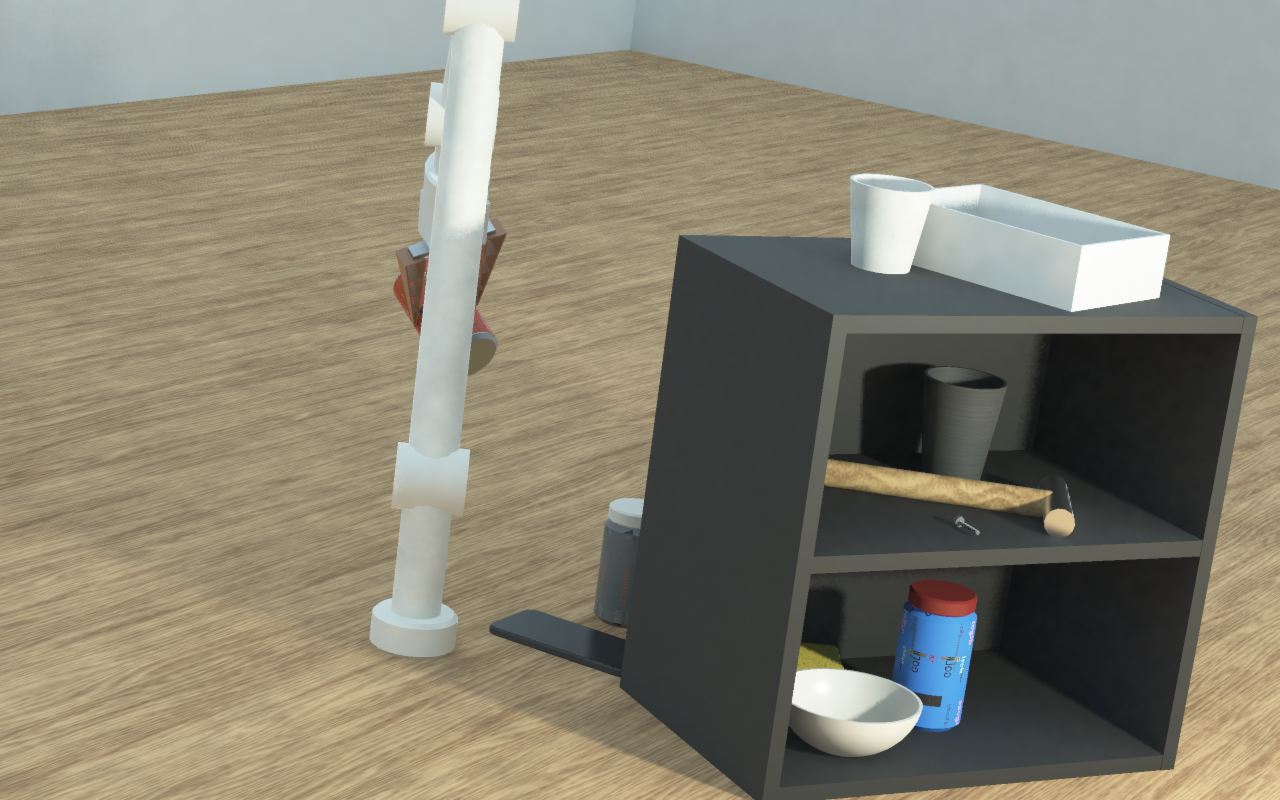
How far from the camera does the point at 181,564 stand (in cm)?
285.5

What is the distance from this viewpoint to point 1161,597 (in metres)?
2.644

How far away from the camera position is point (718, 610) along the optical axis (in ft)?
8.244

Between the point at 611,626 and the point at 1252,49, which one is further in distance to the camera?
the point at 1252,49

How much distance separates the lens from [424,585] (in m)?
2.678

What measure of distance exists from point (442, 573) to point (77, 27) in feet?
8.650

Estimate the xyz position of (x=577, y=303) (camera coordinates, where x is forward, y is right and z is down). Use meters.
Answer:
(4.146, -0.090, -0.138)

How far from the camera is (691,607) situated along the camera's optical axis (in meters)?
2.556

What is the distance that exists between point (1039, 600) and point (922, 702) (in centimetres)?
25.2

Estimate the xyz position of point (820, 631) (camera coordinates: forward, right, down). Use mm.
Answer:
(2766, 173, 221)

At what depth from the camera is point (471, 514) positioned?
312.8 cm

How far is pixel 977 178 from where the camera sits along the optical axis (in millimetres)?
5574

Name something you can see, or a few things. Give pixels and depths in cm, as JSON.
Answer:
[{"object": "hammer", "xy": [960, 492], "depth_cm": 258.4}, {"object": "cup", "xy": [959, 420], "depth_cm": 262.9}]

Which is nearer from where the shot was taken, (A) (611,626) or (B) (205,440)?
(A) (611,626)

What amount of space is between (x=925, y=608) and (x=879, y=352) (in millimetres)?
257

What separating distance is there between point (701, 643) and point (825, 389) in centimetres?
30.4

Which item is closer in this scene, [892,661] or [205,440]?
[892,661]

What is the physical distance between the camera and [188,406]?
3392 mm
